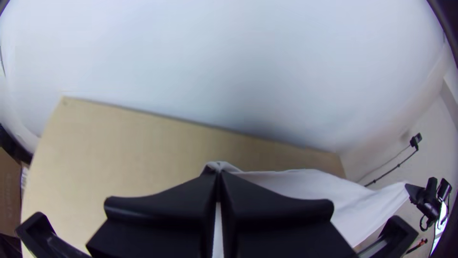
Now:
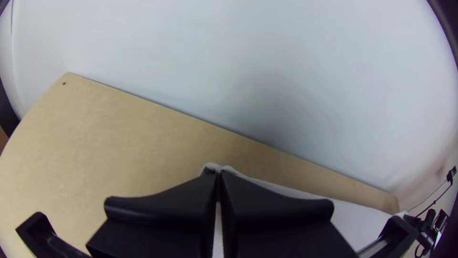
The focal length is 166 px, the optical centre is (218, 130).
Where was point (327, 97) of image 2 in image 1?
[197, 90]
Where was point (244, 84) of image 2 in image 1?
[151, 92]
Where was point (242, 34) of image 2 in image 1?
[143, 73]
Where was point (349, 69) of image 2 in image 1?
[204, 73]
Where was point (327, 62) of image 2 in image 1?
[188, 74]
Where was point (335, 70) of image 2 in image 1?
[195, 76]
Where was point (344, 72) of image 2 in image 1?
[201, 76]
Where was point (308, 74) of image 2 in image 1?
[179, 82]
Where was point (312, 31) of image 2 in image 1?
[173, 63]
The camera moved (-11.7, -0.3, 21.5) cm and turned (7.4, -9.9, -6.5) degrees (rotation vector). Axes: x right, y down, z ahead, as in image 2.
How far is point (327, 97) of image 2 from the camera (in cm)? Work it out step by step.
Match in image 1: (197, 90)
Lens distortion: too large to triangulate
Estimated depth ≈ 17.8 cm
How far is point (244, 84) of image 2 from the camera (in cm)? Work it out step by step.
Match in image 1: (151, 92)
Lens distortion: too large to triangulate
Estimated depth ≈ 18.4 cm
